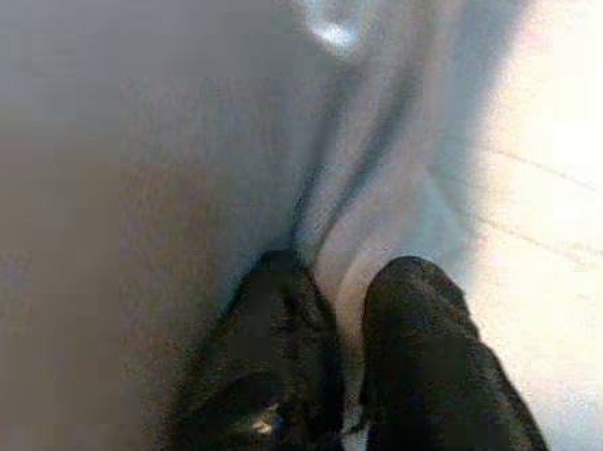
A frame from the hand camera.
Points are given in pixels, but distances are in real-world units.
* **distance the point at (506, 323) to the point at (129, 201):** 11.0 centimeters.
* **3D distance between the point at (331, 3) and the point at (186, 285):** 5.0 centimeters.
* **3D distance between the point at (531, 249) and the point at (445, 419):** 10.6 centimeters.
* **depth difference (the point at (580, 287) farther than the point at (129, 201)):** 7.1 centimeters.
